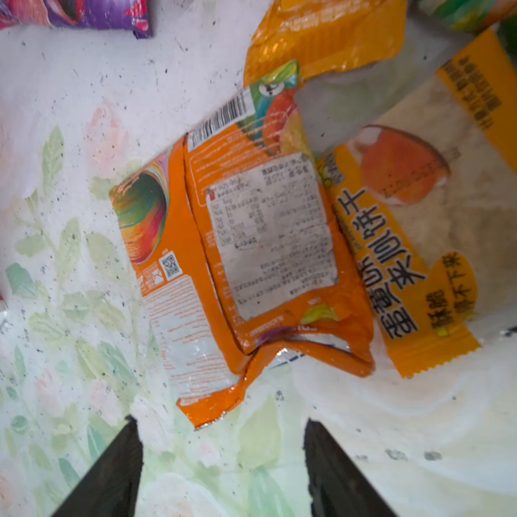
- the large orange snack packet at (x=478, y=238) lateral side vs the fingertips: right
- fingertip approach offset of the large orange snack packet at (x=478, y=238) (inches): 1.5
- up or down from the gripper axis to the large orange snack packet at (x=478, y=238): up
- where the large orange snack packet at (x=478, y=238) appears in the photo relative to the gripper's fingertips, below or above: above
